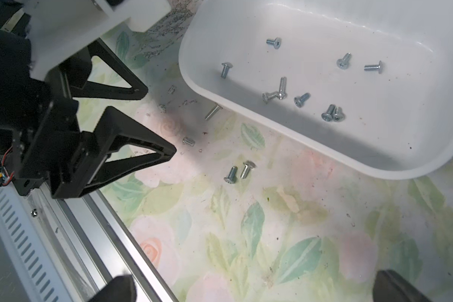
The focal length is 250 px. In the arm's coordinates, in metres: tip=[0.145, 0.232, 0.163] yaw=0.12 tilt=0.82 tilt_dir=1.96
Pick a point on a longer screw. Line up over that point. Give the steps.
Longer screw: at (327, 115)
Going straight down, the gripper lands at: (293, 249)
Error right in the picture ≈ 0.043 m
Error up in the picture ≈ 0.119 m
Picture right, in the arm's axes = (cos(yaw), sin(yaw)) = (cos(0.12), sin(0.12)) = (0.993, 0.120)
Picture up, in the arm's axes = (-sin(yaw), cos(yaw)) = (-0.120, 0.993)
Move = error right × picture right + error up × picture up = 0.043 × (0.993, 0.120) + 0.119 × (-0.120, 0.993) = (0.028, 0.123) m
Goal = tip + move = (0.145, 0.232) + (0.028, 0.123) = (0.173, 0.355) m
Length of the move = √(0.028² + 0.123²) = 0.126 m
Lined up to begin with (within 0.02 m)? 0.126 ≥ 0.02, so no
